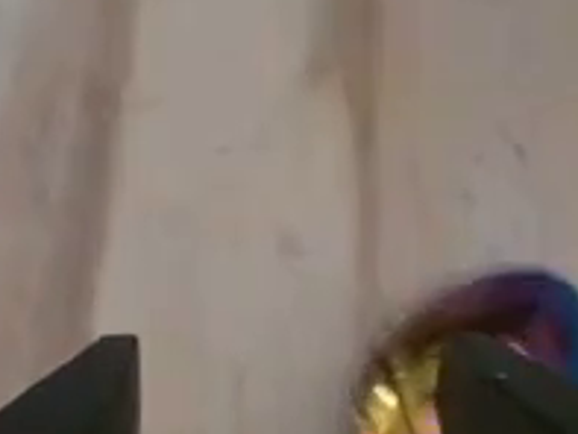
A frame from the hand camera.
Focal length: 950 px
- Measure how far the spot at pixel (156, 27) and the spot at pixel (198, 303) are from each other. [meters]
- I get 0.058 m.
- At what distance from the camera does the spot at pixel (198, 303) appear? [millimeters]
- About 160 mm.
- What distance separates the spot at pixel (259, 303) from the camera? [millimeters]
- Its depth is about 161 mm.
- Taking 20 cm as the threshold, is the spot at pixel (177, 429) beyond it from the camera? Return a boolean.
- false
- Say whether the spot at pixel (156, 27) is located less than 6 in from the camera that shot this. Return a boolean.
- false
